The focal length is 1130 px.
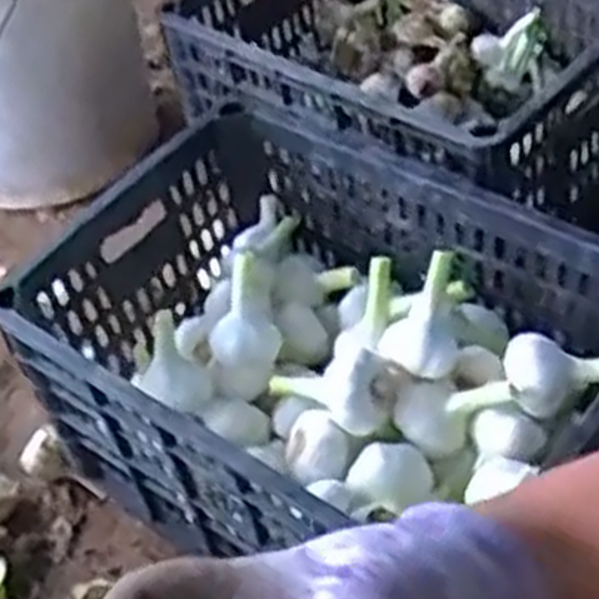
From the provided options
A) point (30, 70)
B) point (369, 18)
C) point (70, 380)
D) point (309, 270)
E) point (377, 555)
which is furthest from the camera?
point (369, 18)

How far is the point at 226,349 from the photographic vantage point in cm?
92.2

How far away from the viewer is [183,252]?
1.02m

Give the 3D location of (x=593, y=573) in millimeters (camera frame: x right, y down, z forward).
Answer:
(90, 83, 346)

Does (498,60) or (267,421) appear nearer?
(267,421)

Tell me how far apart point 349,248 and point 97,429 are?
0.29 meters

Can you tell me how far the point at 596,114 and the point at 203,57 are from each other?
1.298 feet

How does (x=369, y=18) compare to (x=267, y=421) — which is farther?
(x=369, y=18)

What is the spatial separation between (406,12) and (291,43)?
5.27 inches

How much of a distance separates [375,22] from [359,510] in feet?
2.42

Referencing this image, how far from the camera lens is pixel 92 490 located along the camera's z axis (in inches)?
39.98

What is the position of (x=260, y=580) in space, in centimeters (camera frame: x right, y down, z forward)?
(-1.1, 8.2, 32.9)

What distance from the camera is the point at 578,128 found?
3.478 ft

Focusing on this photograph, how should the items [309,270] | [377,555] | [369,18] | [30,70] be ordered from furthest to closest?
[369,18], [30,70], [309,270], [377,555]

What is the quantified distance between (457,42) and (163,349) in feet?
1.54

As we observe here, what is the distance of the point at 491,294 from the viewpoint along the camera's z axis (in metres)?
0.92

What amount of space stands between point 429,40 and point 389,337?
457 mm

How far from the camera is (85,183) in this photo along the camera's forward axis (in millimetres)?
1335

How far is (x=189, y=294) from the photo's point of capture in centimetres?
104.6

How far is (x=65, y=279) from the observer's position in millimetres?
926

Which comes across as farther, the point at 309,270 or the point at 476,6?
the point at 476,6

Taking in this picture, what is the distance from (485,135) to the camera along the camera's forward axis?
936mm

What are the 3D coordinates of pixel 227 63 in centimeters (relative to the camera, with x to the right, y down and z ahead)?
(-7.1, -23.3, 111.2)
